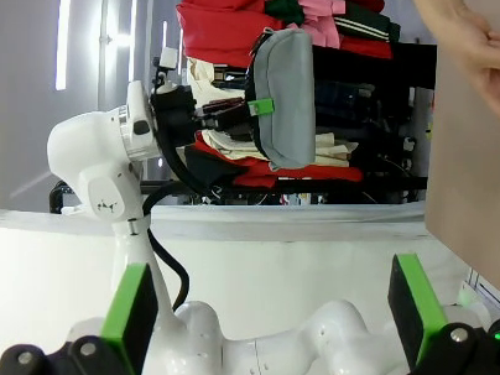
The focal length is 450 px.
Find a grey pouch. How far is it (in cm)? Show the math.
Location: (282, 71)
Endpoints: (278, 31), (283, 168)
Apparent span = √((283 − 278)² + (168 − 31)²) = 137 px
True span ≈ 21.0 cm
Depth = focal length × true span / apparent span = 450 × 21.0 / 137 = 69.0 cm
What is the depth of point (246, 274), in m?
1.91
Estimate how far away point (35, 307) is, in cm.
183.5
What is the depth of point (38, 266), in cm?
181.1
